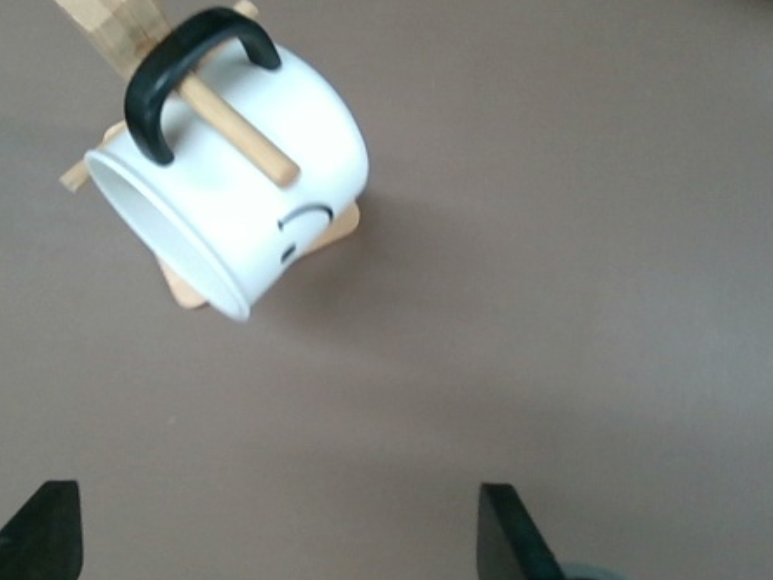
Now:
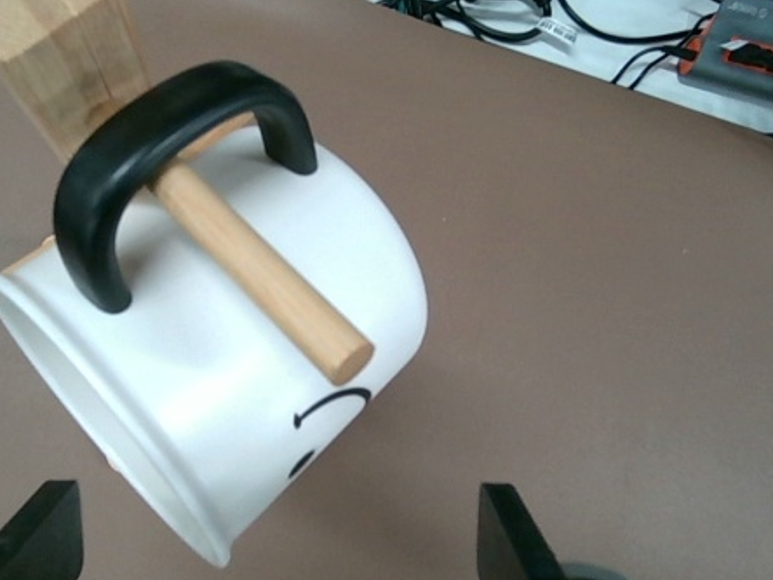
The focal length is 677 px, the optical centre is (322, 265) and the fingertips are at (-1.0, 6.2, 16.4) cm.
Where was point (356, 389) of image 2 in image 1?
[319, 205]
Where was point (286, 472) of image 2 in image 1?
[278, 258]
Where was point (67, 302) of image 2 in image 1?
[137, 161]
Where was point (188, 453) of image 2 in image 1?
[218, 247]
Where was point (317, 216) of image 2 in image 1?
[281, 97]
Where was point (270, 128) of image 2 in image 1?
[247, 44]
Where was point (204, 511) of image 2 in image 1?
[231, 280]
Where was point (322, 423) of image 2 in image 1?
[299, 227]
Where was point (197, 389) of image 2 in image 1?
[217, 206]
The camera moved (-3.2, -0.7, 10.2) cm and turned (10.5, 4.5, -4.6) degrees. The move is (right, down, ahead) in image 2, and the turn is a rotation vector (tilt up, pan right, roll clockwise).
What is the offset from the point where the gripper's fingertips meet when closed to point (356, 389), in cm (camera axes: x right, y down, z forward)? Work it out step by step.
In image 1: (319, 205)
Lens distortion: small
Corrected for the turn = (319, 205) rotated by (-10.5, -4.5, 4.6) degrees = (265, 327)
Shift in x = 265 − 356 = -91 px
Pixels from centre = 265 − 322 = -57 px
Depth = (focal length × move right − pixels from centre × move ahead) ÷ shift = (677 × (-3.2) − (-57) × 10.2) ÷ (-91) = (-2166.4 − (-581.4)) ÷ (-91) = -1585 ÷ (-91) = 17.4 cm
Right of the camera = (x − centre x) × depth ÷ focal length = (356 − 322) × 17.4 ÷ 677 = 0.9 cm
Down from the camera = (y − centre y) × depth ÷ focal length = (389 − 265) × 17.4 ÷ 677 = 3.2 cm
From the fingertips = (right, down, depth) − fingertips = (0.9, 3.2, 17.4) − (-1.0, 6.2, 16.4) = (1.9, -3.0, 1.0) cm
Is that point where the fingertips would close? no
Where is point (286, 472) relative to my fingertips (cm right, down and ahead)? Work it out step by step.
In image 1: (278, 258)
Lens distortion: small
Corrected for the turn = (278, 258) rotated by (-10.5, -4.5, 4.6) degrees = (219, 378)
Shift in y = 378 − 472 = -94 px
Pixels from centre = 378 − 265 = 113 px
Depth = (focal length × move down − pixels from centre × move ahead) ÷ shift = (677 × (-0.7) − 113 × 10.2) ÷ (-94) = (-473.9 − 1152.6) ÷ (-94) = -1626.5 ÷ (-94) = 17.3 cm
Right of the camera = (x − centre x) × depth ÷ focal length = (286 − 322) × 17.3 ÷ 677 = -0.9 cm
Down from the camera = (y − centre y) × depth ÷ focal length = (472 − 265) × 17.3 ÷ 677 = 5.3 cm
From the fingertips = (right, down, depth) − fingertips = (-0.9, 5.3, 17.3) − (-1.0, 6.2, 16.4) = (0.1, -0.9, 0.9) cm
Is that point where the fingertips would close? maybe
